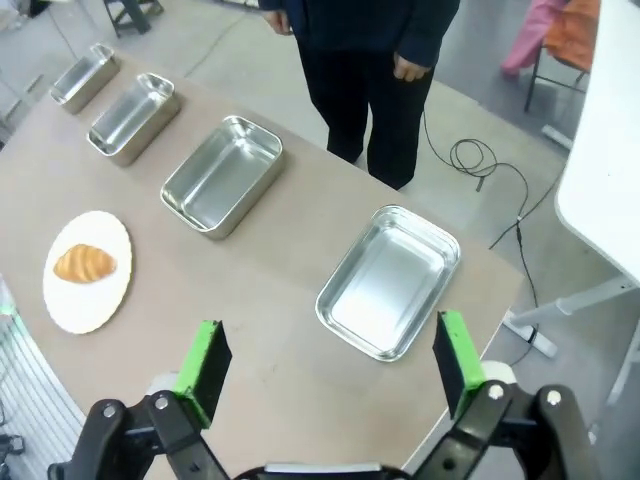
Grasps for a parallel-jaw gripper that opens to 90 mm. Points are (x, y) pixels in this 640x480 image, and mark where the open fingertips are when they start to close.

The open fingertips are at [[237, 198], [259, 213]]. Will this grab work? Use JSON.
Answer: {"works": true}

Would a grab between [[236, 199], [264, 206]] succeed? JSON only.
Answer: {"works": true}

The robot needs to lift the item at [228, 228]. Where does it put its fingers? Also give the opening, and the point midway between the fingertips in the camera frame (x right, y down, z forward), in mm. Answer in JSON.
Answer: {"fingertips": [[249, 181], [274, 197]], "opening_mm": 50, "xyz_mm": [-88, -86, 531]}

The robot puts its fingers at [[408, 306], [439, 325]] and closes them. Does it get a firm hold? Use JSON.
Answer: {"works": true}

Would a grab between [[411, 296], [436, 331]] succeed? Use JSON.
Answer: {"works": true}

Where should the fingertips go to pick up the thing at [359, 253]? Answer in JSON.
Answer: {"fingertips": [[353, 226], [386, 241]]}

